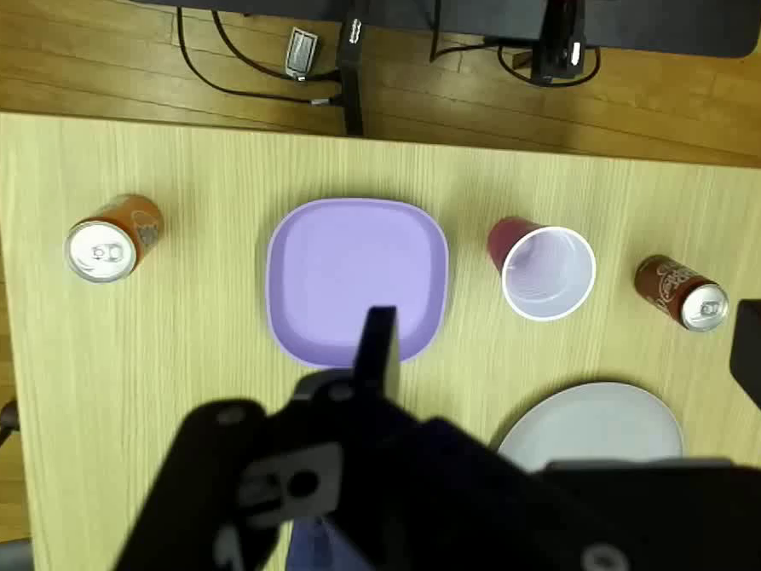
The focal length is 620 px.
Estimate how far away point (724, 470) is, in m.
0.09
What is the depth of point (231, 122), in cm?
129.4
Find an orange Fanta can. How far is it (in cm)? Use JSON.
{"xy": [117, 233], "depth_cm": 50.7}
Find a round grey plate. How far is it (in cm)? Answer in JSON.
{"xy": [597, 425], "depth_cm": 77.9}
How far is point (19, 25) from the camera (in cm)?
116.7
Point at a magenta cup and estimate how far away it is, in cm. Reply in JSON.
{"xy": [550, 273], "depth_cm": 65.0}
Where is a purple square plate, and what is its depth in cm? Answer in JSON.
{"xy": [359, 281], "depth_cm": 66.6}
